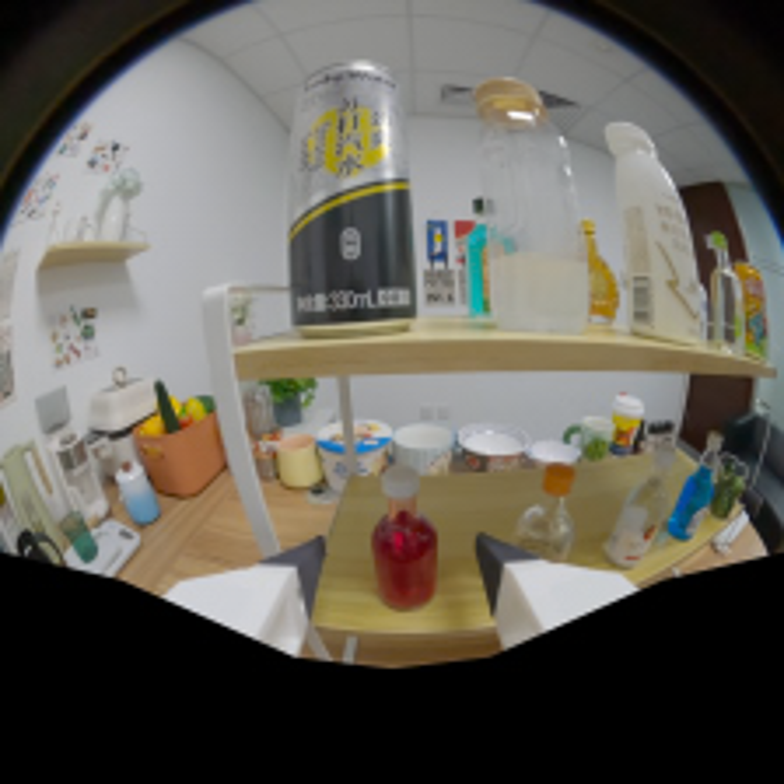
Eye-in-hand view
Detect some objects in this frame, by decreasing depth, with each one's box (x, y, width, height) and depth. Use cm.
green potted plant: [262, 378, 56, 49]; 127.5 cm
white bowl: [528, 441, 53, 25]; 58.9 cm
beige cup: [276, 434, 46, 52]; 55.3 cm
orange basket: [133, 413, 95, 84]; 48.2 cm
clear glass bottle: [466, 200, 24, 118]; 21.6 cm
clear glass bottle: [581, 220, 39, 106]; 20.1 cm
red liquid bottle: [371, 466, 67, 143]; 14.4 cm
clear glass bottle: [514, 462, 60, 102]; 14.0 cm
glass bottle orange cap: [542, 462, 32, 35]; 13.8 cm
clear glass bottle: [472, 77, 116, 255]; 10.3 cm
black silver soda can: [287, 60, 129, 276]; 9.6 cm

